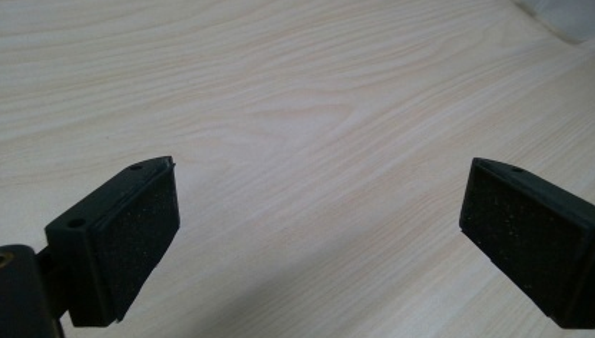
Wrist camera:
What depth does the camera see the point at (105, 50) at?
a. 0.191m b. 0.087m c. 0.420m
a
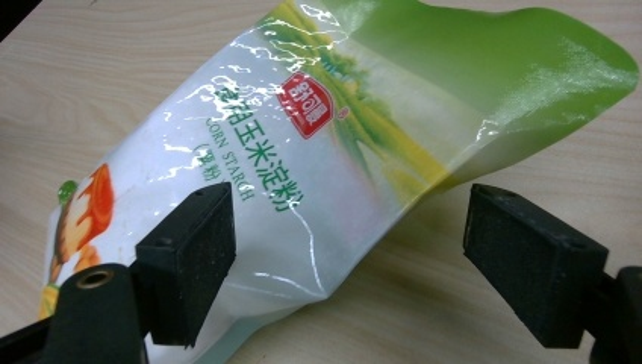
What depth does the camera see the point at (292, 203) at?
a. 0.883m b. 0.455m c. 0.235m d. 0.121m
d
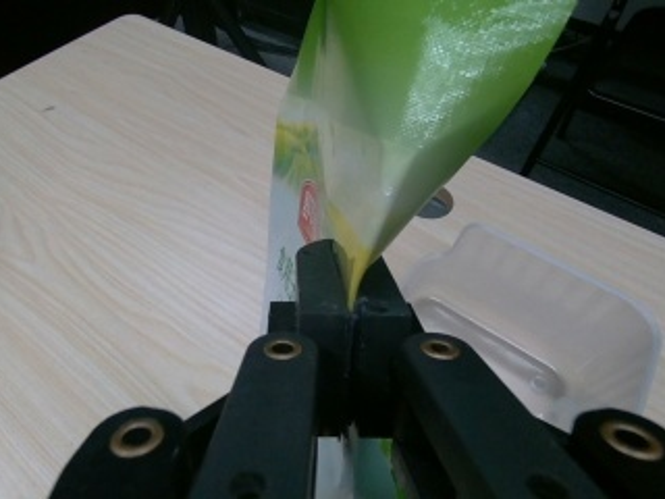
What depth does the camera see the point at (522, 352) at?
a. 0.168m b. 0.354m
b
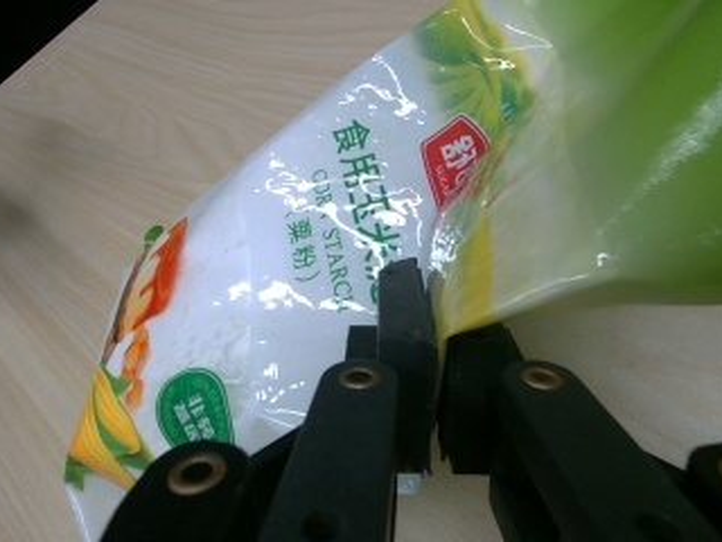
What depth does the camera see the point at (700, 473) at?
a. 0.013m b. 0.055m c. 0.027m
b
